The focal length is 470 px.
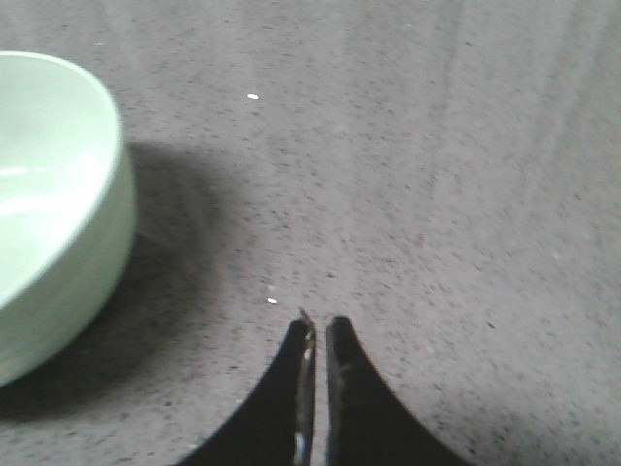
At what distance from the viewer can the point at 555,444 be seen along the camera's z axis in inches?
8.33

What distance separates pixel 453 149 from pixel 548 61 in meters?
0.133

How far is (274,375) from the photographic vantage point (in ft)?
0.285

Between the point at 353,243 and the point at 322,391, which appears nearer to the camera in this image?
the point at 322,391

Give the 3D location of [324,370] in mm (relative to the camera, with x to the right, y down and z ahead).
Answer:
(2, 29, 94)

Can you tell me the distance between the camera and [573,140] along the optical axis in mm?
330

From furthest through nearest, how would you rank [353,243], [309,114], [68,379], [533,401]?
[309,114] → [353,243] → [68,379] → [533,401]

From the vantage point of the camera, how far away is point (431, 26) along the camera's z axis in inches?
17.14

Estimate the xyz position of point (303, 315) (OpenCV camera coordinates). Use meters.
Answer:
(-0.006, 0.050, 0.258)

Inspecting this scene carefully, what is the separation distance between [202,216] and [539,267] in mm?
206

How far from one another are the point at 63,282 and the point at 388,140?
0.768ft

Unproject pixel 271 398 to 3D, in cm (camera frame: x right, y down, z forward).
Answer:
(-0.7, 2.9, 7.9)

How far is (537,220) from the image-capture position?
0.289 meters

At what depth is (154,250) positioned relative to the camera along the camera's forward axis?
0.966 feet

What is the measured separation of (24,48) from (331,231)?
375 mm

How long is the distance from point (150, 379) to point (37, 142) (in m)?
0.163

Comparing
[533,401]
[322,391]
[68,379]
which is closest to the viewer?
[322,391]

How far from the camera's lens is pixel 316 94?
38.4 centimetres

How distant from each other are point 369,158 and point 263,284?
121 mm

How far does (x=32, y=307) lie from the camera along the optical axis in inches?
7.05

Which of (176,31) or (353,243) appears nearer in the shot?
(353,243)

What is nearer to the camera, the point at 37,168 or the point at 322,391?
the point at 322,391

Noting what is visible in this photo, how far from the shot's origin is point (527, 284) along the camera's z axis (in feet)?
0.860
